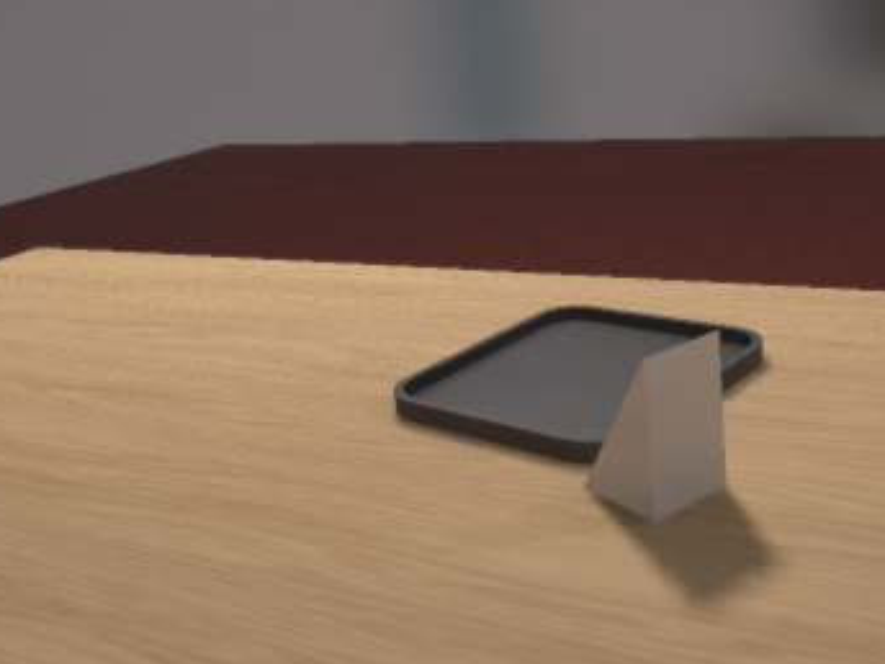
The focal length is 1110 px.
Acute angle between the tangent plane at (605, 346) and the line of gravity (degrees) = 90
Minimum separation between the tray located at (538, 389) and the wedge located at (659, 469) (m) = 0.007
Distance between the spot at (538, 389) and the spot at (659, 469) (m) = 0.161
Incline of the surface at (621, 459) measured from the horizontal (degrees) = 90
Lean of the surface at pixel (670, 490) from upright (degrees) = 0
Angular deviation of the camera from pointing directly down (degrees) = 72
